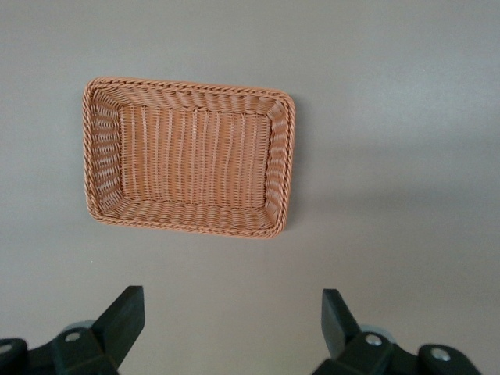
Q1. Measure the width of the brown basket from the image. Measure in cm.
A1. 24.3

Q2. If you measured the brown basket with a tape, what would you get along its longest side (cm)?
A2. 34.6

